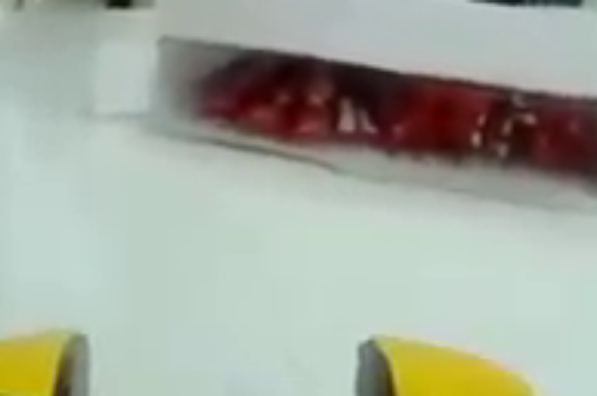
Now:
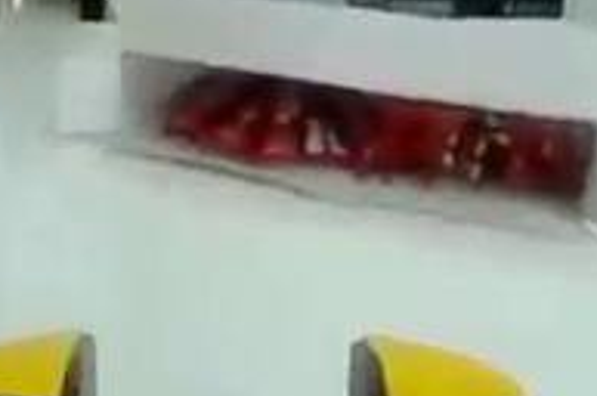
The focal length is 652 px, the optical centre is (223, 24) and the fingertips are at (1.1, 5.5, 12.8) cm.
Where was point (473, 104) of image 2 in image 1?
[501, 85]
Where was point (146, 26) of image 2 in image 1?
[181, 9]
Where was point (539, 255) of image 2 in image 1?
[564, 229]
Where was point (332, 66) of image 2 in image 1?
[360, 49]
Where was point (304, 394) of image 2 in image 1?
[317, 380]
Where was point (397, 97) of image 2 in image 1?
[430, 77]
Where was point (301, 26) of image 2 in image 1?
[319, 12]
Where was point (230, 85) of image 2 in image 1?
[266, 66]
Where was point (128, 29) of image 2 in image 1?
[163, 14]
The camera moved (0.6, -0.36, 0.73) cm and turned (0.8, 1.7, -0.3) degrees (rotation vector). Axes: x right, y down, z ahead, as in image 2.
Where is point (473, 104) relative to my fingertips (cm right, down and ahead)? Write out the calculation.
In image 1: (501, 85)
Lens distortion: too large to triangulate
Depth ≈ 27.8 cm
Right of the camera ≈ 11.3 cm
Down from the camera ≈ 3.6 cm
Offset = (right, down, depth) − fingertips = (11.3, 3.6, 27.8) − (1.1, 5.5, 12.8) = (10.2, -1.9, 15.0) cm
Would closing now pinch that exact spot? no
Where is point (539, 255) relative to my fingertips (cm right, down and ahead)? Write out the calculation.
In image 1: (564, 229)
Lens distortion: too large to triangulate
Depth ≈ 23.1 cm
Right of the camera ≈ 12.8 cm
Down from the camera ≈ 9.4 cm
Offset = (right, down, depth) − fingertips = (12.8, 9.4, 23.1) − (1.1, 5.5, 12.8) = (11.7, 3.9, 10.3) cm
Would closing now pinch that exact spot? no
